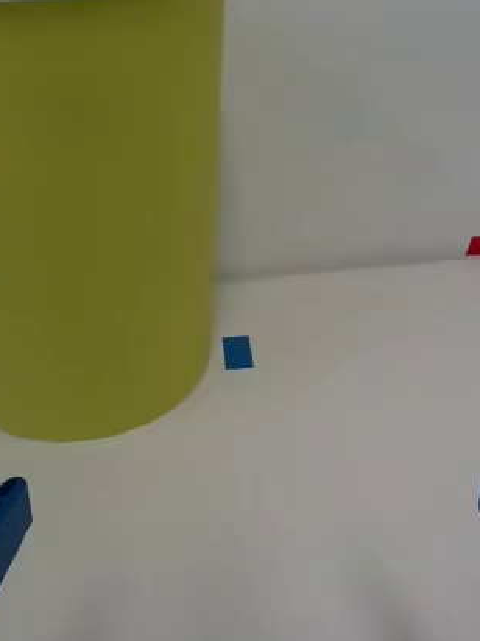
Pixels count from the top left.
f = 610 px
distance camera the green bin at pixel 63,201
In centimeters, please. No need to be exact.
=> The green bin at pixel 63,201 has a depth from the camera of 26 centimeters.
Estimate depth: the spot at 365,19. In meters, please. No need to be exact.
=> Seen from the camera, the spot at 365,19 lies at a depth of 0.41 meters.
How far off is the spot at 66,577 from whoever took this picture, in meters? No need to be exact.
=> Looking through the camera, the spot at 66,577 is about 0.28 meters away.
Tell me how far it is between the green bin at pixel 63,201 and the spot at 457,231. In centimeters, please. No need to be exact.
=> The vector from the green bin at pixel 63,201 to the spot at 457,231 has a length of 37 centimeters.
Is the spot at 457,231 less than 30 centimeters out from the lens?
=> no
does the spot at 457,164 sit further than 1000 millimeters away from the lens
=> no
